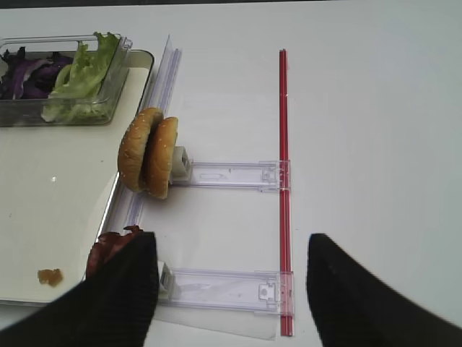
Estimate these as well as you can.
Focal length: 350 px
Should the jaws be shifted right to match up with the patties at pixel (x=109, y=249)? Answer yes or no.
no

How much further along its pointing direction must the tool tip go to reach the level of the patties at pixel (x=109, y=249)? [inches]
6.0

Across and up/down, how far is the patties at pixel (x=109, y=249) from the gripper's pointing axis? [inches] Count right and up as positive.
(-4.1, -4.1)

